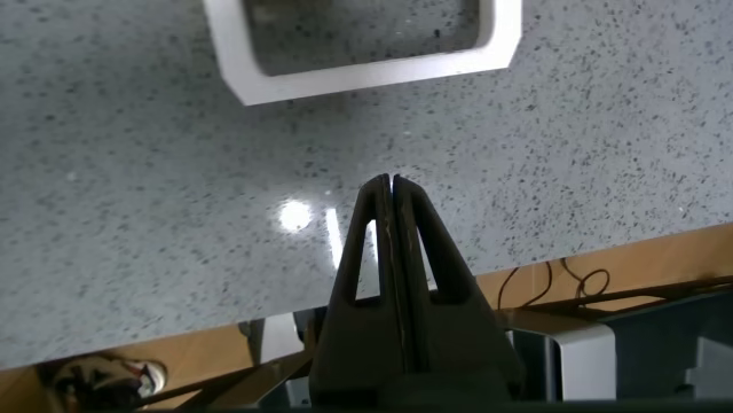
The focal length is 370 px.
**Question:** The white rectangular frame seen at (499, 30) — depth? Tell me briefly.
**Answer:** It's roughly 177 mm from the lens.

